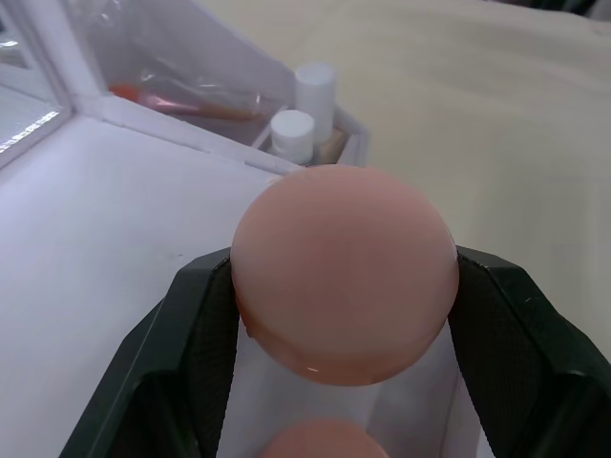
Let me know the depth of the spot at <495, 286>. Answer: 7.0cm
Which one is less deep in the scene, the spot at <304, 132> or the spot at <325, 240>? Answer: The spot at <325, 240>
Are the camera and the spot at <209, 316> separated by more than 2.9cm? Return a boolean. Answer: True
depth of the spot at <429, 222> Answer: 8.5cm
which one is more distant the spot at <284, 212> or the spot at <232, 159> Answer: The spot at <232, 159>
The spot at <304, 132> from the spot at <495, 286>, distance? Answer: 15.7cm
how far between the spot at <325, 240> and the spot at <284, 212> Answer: 1.2cm
